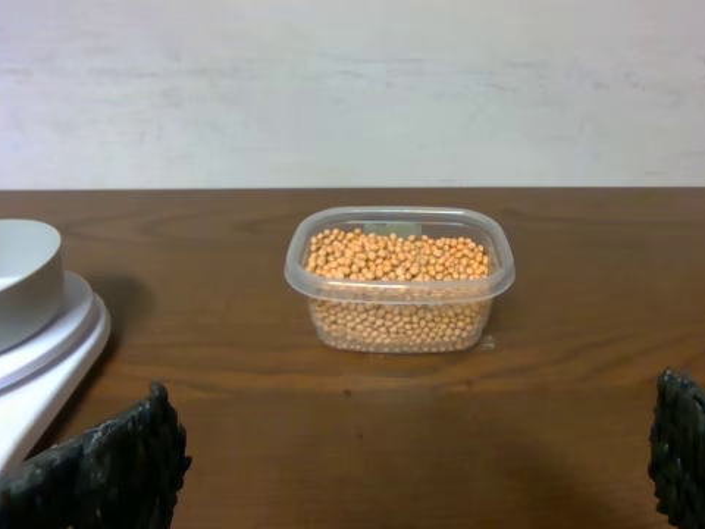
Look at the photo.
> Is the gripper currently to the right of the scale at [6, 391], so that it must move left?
yes
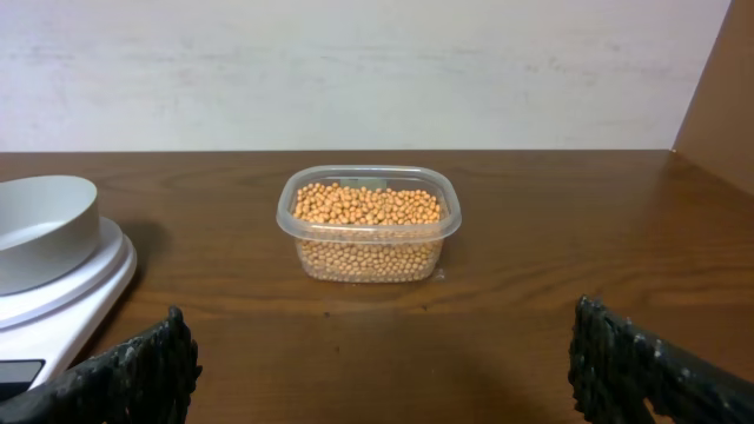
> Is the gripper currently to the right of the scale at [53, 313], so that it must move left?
yes
